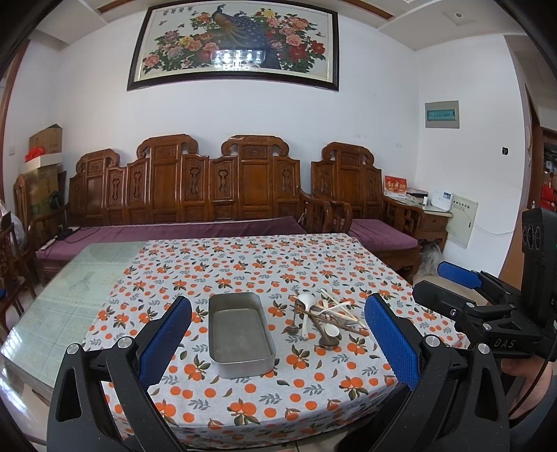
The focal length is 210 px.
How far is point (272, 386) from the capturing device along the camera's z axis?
0.324 metres

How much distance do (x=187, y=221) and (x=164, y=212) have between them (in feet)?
0.678

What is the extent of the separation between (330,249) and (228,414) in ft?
2.495

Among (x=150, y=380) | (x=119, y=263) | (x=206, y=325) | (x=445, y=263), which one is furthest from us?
(x=119, y=263)

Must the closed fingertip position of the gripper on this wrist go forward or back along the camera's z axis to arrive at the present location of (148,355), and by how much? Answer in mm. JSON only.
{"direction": "back", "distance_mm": 66}

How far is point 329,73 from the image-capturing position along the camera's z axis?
143.1cm

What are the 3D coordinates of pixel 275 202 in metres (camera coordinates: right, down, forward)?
(-0.018, -0.262, 1.638)

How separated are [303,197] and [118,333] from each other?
4.443ft

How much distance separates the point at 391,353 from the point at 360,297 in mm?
564

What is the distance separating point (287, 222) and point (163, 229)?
2.920ft

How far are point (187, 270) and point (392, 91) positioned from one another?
235.1cm

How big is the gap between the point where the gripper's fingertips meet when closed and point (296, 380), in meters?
0.317

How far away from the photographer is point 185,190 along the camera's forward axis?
148.8 centimetres

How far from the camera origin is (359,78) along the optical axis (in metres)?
1.493

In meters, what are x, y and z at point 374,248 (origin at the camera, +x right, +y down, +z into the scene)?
(0.593, 0.075, 1.222)

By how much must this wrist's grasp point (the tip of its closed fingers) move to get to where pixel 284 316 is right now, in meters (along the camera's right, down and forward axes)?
(0.017, 0.167, 0.385)

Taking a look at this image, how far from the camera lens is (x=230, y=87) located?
136.9 cm

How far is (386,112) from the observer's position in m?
1.653

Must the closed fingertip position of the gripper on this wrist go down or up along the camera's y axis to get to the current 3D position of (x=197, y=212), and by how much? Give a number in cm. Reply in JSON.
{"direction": "up", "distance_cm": 21.5}

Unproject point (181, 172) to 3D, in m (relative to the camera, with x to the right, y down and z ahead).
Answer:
(-0.734, -0.486, 1.459)

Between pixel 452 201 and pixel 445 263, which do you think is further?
pixel 452 201

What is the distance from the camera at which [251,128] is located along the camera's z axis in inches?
60.12

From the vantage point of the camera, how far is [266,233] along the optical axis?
1.348m

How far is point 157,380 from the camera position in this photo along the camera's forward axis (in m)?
0.065

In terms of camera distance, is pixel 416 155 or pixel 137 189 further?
pixel 416 155

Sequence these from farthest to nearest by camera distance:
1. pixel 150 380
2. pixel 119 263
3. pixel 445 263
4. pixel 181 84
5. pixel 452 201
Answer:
1. pixel 452 201
2. pixel 181 84
3. pixel 119 263
4. pixel 445 263
5. pixel 150 380
